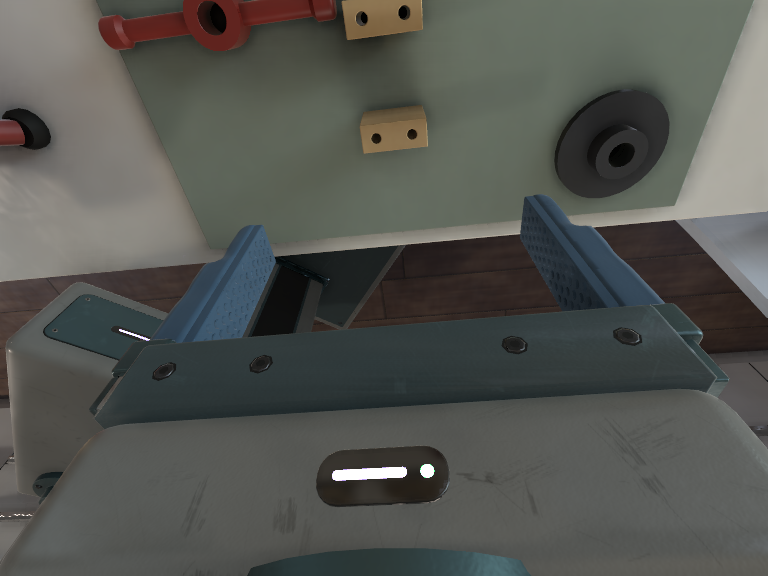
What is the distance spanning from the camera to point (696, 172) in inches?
12.12

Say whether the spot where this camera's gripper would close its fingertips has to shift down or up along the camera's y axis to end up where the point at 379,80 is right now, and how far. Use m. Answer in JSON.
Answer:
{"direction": "up", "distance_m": 0.123}

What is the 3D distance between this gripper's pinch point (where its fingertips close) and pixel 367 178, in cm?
15.9

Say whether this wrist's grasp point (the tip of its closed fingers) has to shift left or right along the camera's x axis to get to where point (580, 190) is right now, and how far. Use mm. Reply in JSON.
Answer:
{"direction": "right", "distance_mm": 158}

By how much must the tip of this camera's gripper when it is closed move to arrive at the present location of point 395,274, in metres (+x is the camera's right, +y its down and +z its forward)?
(0.037, -0.022, 1.126)

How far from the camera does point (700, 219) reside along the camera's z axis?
43.2cm

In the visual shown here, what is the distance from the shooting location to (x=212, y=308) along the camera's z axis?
11.5 centimetres

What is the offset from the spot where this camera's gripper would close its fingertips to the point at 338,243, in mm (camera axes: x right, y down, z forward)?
(-48, -18, 192)

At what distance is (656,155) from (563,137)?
76mm

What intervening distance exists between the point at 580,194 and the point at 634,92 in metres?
0.077

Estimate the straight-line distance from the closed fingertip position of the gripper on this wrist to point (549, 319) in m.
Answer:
0.097

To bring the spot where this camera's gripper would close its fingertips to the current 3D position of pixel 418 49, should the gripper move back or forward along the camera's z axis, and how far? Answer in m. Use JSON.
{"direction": "forward", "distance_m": 0.089}

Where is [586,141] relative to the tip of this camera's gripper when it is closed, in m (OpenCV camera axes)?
(0.150, -0.086, 0.117)

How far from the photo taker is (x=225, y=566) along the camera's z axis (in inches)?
1.83

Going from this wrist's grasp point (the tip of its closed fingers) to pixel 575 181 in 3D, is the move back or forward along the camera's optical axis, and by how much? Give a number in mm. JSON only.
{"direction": "forward", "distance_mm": 136}

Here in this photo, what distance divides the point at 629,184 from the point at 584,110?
7.7cm

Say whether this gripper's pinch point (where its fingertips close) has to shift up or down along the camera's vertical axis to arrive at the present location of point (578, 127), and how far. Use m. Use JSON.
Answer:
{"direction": "up", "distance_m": 0.094}

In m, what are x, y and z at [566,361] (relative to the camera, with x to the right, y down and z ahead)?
(0.033, 0.013, 0.066)

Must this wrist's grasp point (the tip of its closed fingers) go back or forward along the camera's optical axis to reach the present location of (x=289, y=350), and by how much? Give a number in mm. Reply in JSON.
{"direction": "back", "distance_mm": 85}

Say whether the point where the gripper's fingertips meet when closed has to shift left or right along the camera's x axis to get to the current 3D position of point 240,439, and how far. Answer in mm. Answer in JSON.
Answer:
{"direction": "left", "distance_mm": 27}
